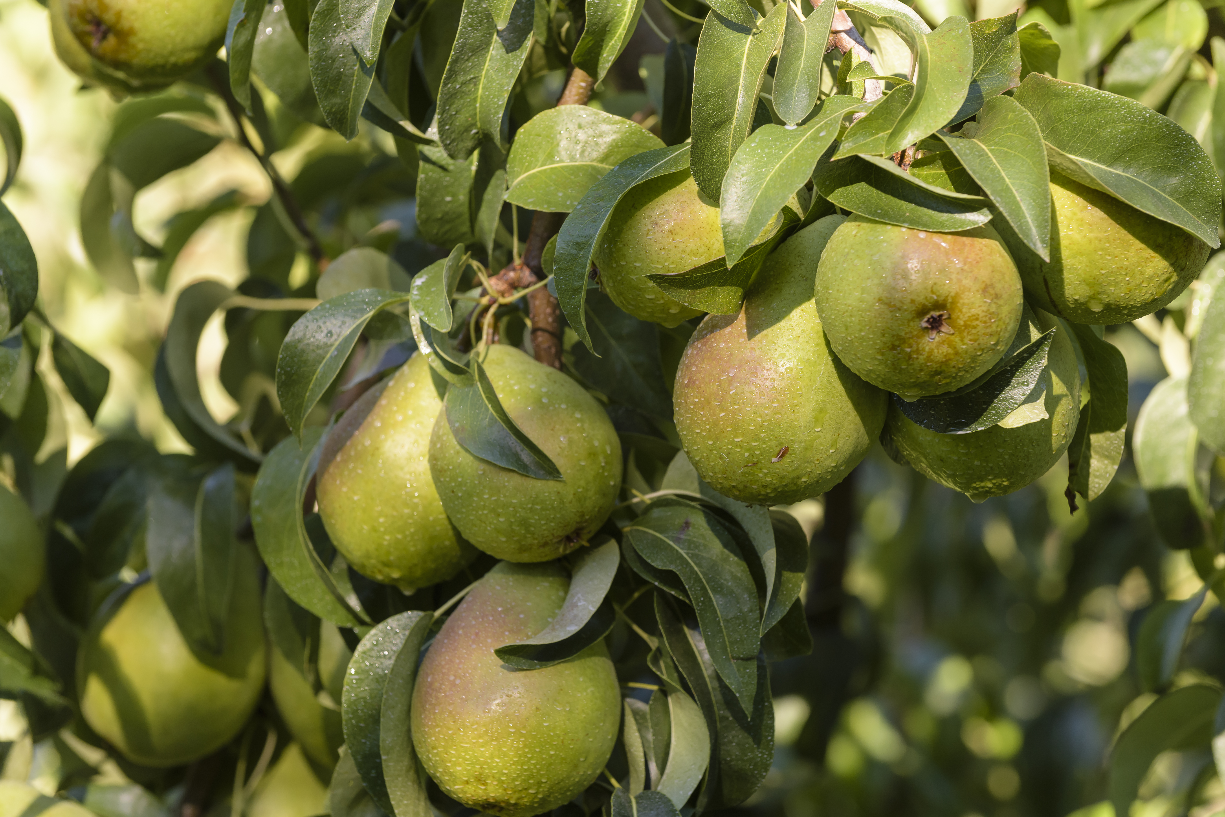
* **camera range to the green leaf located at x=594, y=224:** 49.4 cm
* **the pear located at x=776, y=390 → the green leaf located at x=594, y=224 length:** 8.5 cm
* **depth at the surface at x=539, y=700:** 53.5 cm
